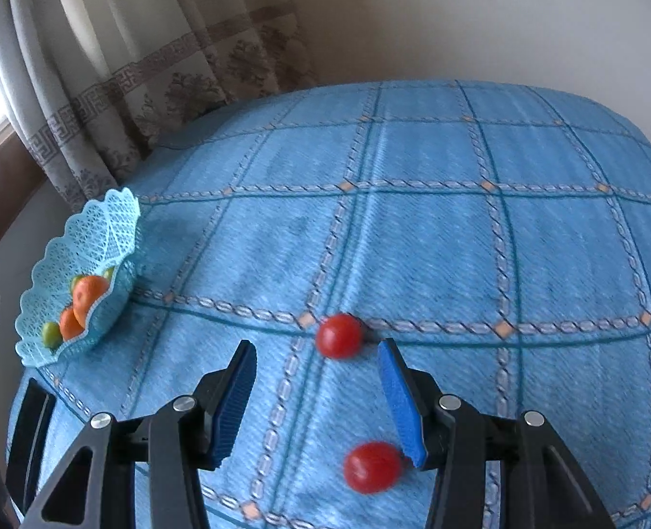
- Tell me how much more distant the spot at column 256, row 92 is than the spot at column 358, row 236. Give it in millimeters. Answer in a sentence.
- The depth gap between the spot at column 358, row 236 and the farther spot at column 256, row 92 is 459 mm.
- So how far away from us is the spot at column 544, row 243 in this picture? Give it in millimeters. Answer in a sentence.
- Looking through the camera, the spot at column 544, row 243 is about 174 mm away.
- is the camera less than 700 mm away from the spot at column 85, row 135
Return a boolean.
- True
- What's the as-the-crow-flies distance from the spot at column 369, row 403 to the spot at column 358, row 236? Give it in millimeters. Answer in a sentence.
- Taking depth into account, the spot at column 369, row 403 and the spot at column 358, row 236 are 121 mm apart.
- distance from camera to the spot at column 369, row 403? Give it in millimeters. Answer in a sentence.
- In camera coordinates, the spot at column 369, row 403 has a depth of 150 mm.
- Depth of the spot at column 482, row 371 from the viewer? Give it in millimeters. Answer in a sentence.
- The spot at column 482, row 371 appears at a camera distance of 142 mm.
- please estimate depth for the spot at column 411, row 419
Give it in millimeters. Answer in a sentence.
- Looking through the camera, the spot at column 411, row 419 is about 71 mm away.
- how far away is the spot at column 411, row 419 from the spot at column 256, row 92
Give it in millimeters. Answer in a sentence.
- distance from the spot at column 256, row 92 to the spot at column 411, row 419 is roughly 816 mm
